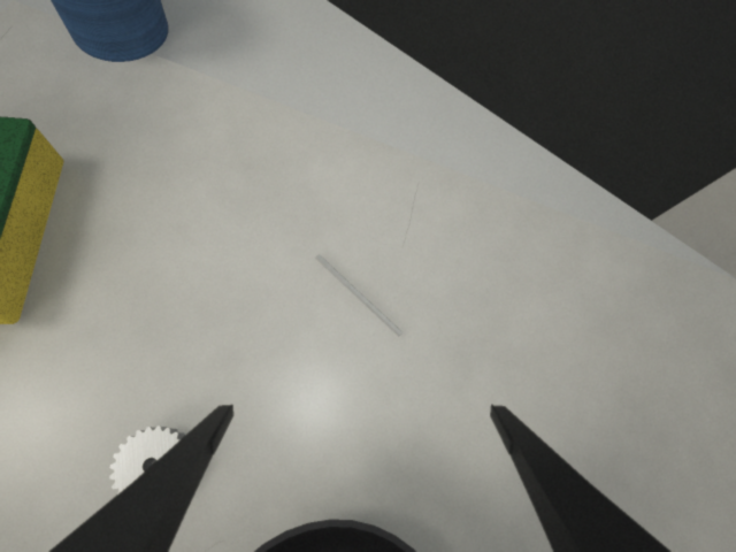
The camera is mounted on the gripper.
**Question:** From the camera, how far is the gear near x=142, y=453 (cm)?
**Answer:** 20.5 centimetres

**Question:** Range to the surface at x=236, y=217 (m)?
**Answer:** 0.274 metres

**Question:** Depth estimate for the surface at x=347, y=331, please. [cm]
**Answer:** 25.8 centimetres

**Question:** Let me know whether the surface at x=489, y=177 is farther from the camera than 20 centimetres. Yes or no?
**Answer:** yes

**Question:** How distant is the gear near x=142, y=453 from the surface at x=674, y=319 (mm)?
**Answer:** 340 millimetres

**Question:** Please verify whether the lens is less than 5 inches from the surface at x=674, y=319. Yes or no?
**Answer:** no

